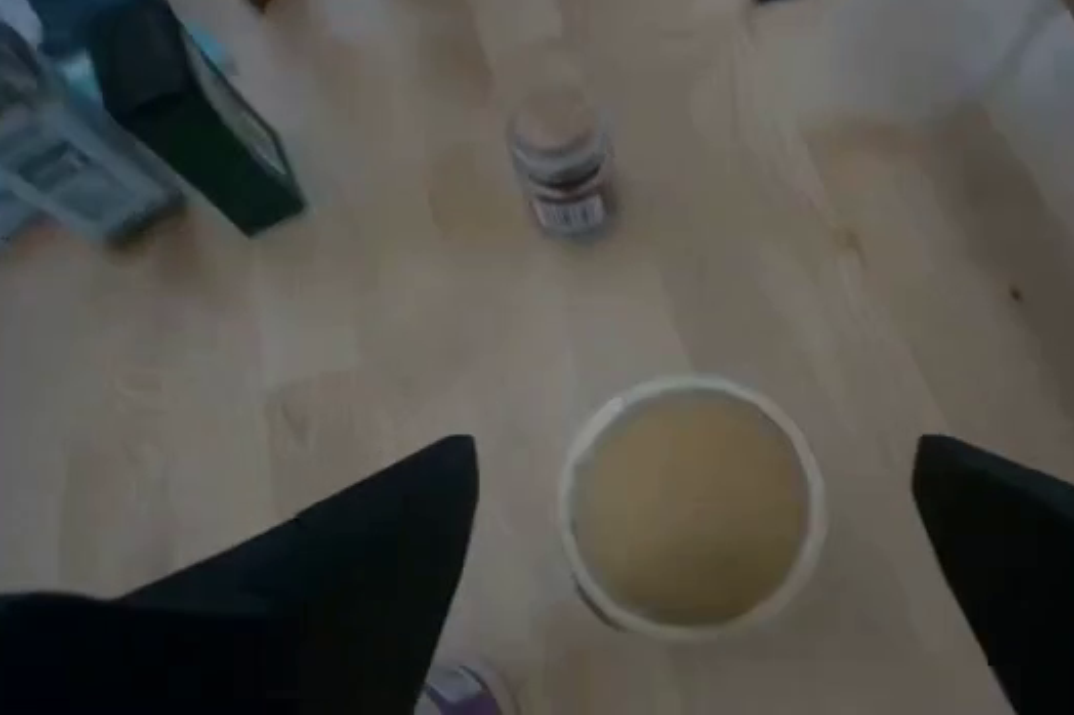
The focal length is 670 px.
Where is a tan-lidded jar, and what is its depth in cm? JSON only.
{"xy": [556, 123], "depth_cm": 24.8}
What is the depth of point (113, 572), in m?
0.256
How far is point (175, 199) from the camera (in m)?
0.311
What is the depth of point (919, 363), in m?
0.266
